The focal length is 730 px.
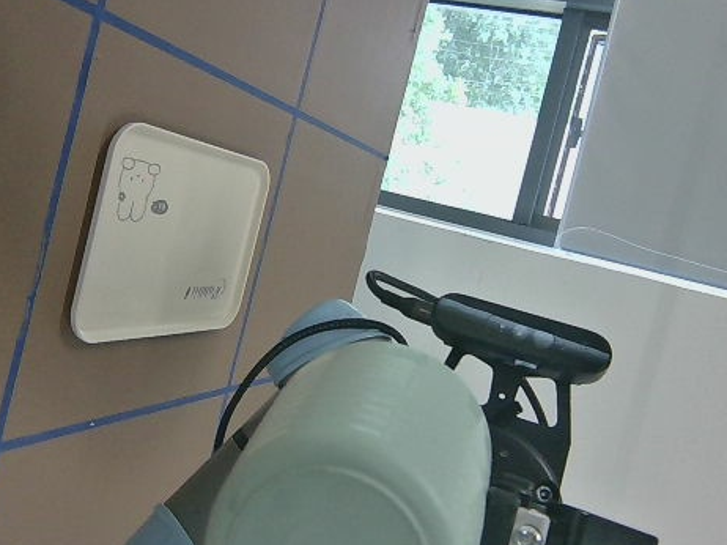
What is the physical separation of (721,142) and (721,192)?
0.143 meters

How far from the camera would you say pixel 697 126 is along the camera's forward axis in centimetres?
210.9

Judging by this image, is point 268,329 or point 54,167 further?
point 268,329

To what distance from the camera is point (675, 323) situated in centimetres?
205.6

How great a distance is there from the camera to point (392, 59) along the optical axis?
4.084ft

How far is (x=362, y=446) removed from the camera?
0.257 m

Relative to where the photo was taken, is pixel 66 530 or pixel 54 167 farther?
pixel 66 530

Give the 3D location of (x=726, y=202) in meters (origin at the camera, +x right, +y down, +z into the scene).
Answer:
(1.017, -0.198, 2.081)

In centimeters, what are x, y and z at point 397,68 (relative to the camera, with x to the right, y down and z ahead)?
(6.0, -36.0, 127.8)

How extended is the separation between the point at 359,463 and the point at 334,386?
46 mm

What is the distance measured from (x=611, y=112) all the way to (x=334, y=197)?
4.381 ft

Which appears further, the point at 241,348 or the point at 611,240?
the point at 611,240

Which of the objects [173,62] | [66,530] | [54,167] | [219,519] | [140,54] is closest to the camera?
[219,519]

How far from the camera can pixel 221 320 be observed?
954 mm

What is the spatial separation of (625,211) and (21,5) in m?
1.939

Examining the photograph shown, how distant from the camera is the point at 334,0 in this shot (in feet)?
3.284

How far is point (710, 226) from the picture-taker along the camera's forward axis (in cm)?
209.7

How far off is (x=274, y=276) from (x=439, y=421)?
31.31 inches

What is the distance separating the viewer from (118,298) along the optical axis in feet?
2.465

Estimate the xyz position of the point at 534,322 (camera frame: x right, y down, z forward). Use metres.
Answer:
(0.084, 0.024, 0.365)

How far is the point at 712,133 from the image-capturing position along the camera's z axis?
2.094 m

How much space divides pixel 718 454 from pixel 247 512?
2.042 meters

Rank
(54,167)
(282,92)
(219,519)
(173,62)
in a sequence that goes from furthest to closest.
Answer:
(282,92) → (173,62) → (54,167) → (219,519)
